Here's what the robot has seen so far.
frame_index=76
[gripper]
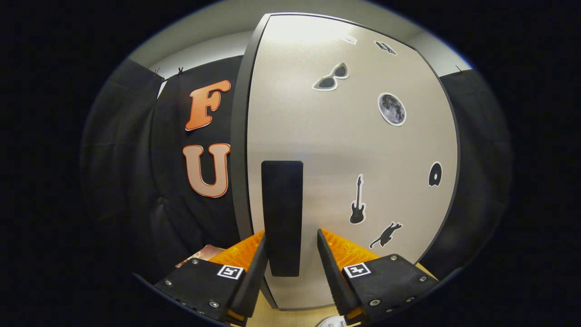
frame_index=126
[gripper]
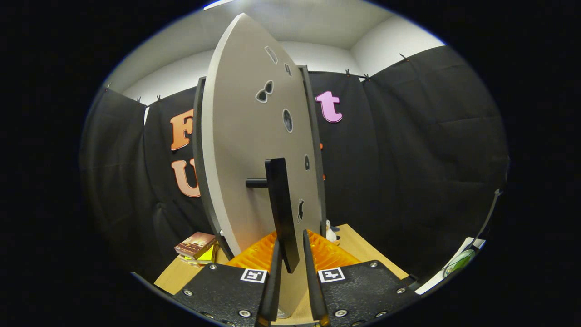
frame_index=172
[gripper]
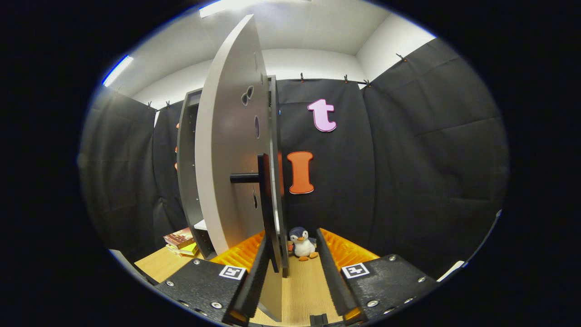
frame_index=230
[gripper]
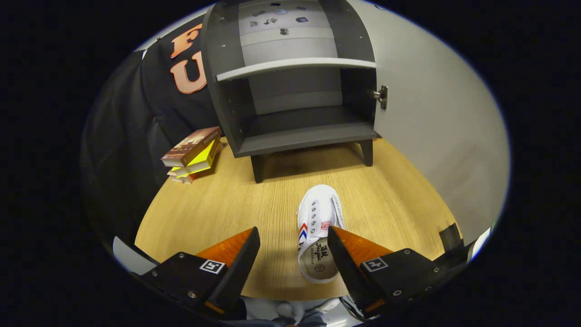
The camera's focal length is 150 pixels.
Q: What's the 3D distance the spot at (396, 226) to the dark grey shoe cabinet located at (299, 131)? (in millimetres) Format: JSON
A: {"estimate_mm": 325}
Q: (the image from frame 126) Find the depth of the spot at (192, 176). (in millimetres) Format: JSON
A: {"estimate_mm": 744}
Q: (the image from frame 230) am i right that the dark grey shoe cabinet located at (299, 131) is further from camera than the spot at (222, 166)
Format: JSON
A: {"estimate": false}
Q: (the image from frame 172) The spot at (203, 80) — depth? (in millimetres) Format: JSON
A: {"estimate_mm": 952}
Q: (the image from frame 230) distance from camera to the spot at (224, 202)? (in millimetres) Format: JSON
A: {"estimate_mm": 339}
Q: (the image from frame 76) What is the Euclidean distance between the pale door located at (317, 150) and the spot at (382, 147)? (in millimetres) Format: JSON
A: {"estimate_mm": 68}
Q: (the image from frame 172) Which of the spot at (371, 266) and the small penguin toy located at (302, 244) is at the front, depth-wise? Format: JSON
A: {"estimate": "spot at (371, 266)"}
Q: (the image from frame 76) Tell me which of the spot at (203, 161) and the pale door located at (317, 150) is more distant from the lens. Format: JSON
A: {"estimate": "spot at (203, 161)"}
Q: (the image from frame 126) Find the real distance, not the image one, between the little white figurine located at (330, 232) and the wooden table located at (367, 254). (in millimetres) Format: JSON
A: {"estimate_mm": 235}
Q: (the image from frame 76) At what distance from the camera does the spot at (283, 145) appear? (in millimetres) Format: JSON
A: {"estimate_mm": 126}
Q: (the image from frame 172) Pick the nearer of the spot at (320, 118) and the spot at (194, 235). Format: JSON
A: {"estimate": "spot at (194, 235)"}
